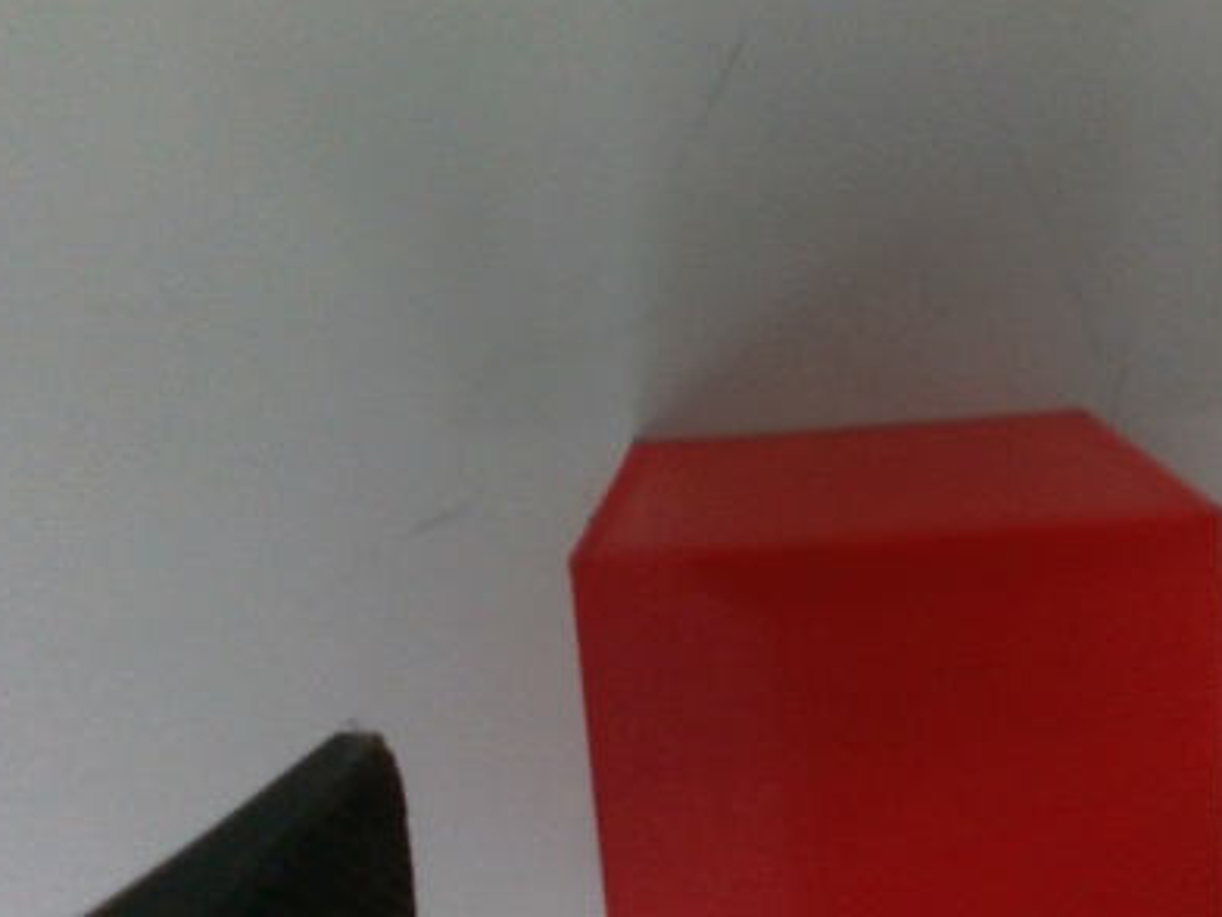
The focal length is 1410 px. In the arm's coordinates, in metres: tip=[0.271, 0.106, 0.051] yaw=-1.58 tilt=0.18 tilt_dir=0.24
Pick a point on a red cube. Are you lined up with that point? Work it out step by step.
Red cube: at (899, 712)
Going straight down, the gripper lands at: (836, 854)
Error right in the image ≈ 0.005 m
Error up in the image ≈ 0.013 m
Image right, in the arm's axes = (cos(yaw), sin(yaw)) = (cos(-1.58), sin(-1.58)) = (-0.009, -1.000)
Image up, in the arm's axes = (-sin(yaw), cos(yaw)) = (1.000, -0.009)
Move = error right * image right + error up * image up = 0.005 * (-0.009, -1.000) + 0.013 * (1.000, -0.009) = (0.013, -0.005) m
New position = tip + move = (0.271, 0.106) + (0.013, -0.005) = (0.284, 0.101) m
Distance to move = sqrt(0.013^2 + (-0.005)^2) = 0.014 m
Lined up (within 0.02 m)? 0.014 < 0.02, so yes
